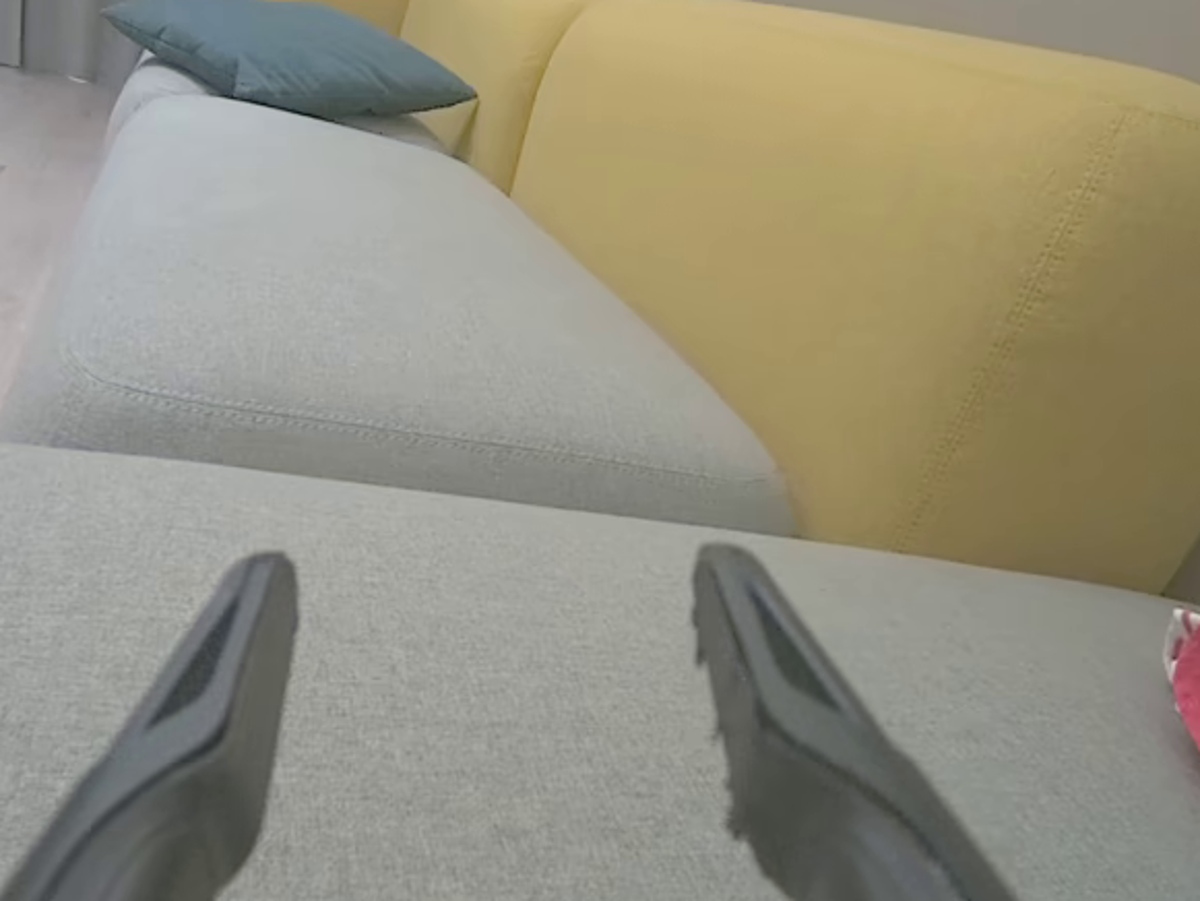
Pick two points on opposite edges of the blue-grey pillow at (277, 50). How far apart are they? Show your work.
Real size ≈ 64.9 cm
Edge pixels: (106, 11), (474, 96)
Apparent size = √((474 - 106)² + (96 - 11)²) = 378 px
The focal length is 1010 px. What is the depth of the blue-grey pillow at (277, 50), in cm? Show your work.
Distance from the camera = focal length × real size / apparent size = 1010 × 64.9 / 378 = 173.4 cm
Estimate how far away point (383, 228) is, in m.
0.964
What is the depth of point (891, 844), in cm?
7.0
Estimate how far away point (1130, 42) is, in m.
0.960
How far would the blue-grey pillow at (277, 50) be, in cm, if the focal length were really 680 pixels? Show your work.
Distance from the camera = focal length × real size / apparent size = 680 × 64.9 / 378 = 116.8 cm
